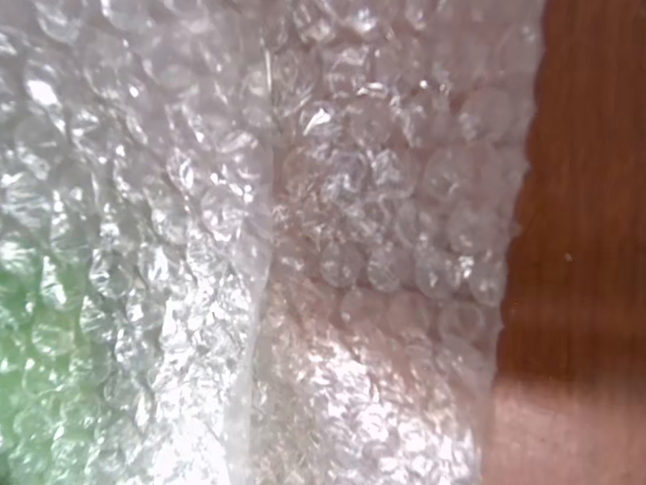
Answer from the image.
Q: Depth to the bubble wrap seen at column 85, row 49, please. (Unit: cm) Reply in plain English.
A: Looking through the camera, the bubble wrap seen at column 85, row 49 is about 8.8 centimetres away.
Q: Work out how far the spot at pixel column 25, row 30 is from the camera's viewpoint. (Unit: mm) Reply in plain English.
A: The depth of the spot at pixel column 25, row 30 is 84 millimetres.
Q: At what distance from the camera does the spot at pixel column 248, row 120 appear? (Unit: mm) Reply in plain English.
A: In this image, the depth of the spot at pixel column 248, row 120 is roughly 103 millimetres.
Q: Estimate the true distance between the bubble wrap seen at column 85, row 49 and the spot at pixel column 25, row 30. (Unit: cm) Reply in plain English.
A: The segment joining the bubble wrap seen at column 85, row 49 and the spot at pixel column 25, row 30 has a length of 1.1 centimetres.
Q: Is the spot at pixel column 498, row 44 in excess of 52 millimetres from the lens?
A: yes
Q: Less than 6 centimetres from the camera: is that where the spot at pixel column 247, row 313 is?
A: no
